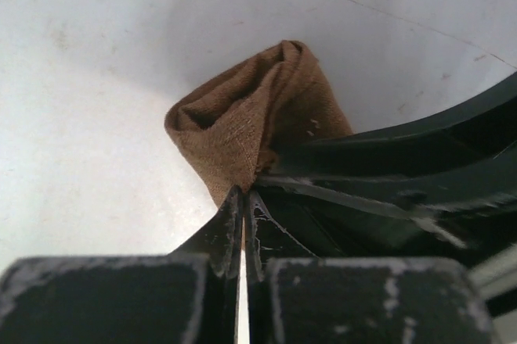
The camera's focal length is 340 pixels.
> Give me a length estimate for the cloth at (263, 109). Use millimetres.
Maybe 72 mm.
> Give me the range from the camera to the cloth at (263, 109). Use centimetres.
Estimated at 14.1 cm.
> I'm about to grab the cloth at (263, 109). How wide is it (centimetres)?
Approximately 4.9 cm.
